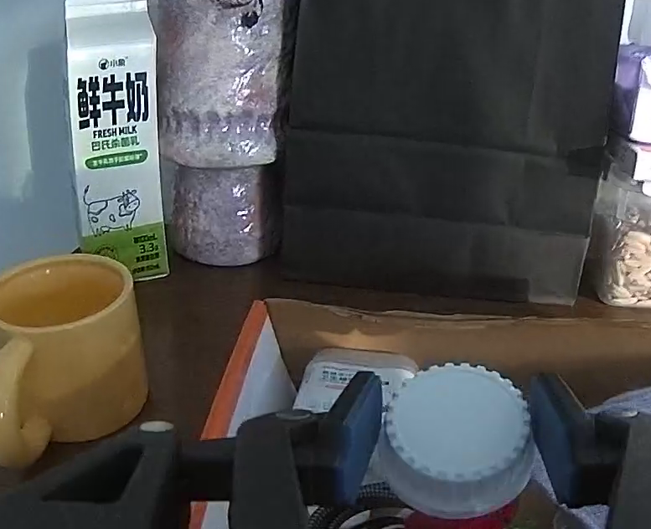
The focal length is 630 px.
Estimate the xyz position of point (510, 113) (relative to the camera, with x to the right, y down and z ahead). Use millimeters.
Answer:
(142, -118, 461)

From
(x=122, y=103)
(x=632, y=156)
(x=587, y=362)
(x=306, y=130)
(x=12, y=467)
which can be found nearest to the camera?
(x=12, y=467)

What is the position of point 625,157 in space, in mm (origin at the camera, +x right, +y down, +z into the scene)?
(223, -81, 427)

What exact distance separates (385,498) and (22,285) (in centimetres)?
25.4

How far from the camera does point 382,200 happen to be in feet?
1.664

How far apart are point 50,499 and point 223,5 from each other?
43.7 cm

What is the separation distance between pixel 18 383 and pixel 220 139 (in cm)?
27.4

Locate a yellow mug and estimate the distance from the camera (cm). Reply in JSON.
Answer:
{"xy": [69, 346], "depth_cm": 30.9}

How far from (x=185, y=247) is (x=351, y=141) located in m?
0.183

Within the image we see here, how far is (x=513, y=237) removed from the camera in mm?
495

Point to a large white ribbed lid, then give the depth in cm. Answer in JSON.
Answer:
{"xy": [455, 417], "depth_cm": 13.2}

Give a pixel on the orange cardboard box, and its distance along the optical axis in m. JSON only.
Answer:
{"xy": [514, 325], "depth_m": 0.339}

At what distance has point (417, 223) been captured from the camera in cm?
50.8

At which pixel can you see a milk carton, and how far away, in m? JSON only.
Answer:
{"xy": [116, 136], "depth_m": 0.466}

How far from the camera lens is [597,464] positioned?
0.293ft

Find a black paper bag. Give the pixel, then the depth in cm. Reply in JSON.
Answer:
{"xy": [455, 95], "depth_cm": 46.6}

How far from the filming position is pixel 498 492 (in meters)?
0.123

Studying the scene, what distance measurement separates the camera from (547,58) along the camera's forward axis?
0.437 meters

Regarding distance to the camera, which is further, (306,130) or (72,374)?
(306,130)

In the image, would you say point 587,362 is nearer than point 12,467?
No

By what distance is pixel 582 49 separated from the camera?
16.76 inches

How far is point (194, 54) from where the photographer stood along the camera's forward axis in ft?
1.542
